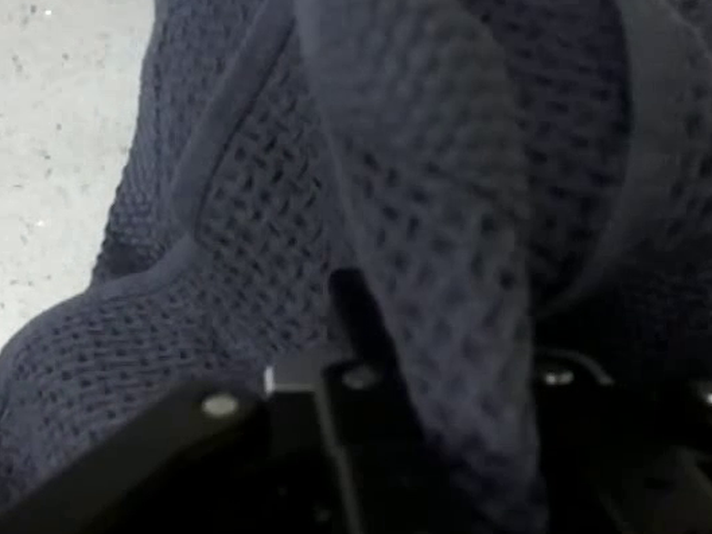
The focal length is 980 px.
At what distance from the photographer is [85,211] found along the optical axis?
0.306m

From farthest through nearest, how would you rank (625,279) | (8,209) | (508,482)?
(8,209), (625,279), (508,482)

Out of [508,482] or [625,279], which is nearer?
[508,482]

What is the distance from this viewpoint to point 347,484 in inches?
3.89

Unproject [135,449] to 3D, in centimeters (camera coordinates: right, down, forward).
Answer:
(-2.5, 2.1, 10.9)

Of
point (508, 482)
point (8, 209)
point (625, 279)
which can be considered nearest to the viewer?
point (508, 482)

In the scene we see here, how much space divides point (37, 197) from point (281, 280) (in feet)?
0.551

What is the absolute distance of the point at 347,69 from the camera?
131mm

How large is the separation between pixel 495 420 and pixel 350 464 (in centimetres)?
2.1

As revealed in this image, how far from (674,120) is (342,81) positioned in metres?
0.050

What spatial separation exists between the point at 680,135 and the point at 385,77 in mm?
47

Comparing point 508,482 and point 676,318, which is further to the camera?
point 676,318

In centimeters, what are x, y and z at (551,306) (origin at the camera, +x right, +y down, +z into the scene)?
(2.8, 0.6, 15.2)

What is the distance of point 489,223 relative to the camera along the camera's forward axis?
0.401 ft

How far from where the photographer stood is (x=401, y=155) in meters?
0.126

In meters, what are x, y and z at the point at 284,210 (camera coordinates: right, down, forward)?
(-0.012, -0.009, 0.163)

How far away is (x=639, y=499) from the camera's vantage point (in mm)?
100

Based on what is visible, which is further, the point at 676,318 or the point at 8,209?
the point at 8,209

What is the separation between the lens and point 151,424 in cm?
11.5

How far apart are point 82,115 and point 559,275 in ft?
0.621

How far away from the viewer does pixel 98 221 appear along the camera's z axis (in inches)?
12.13

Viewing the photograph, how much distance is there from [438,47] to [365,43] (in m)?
0.010

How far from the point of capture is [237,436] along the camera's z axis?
0.375 feet
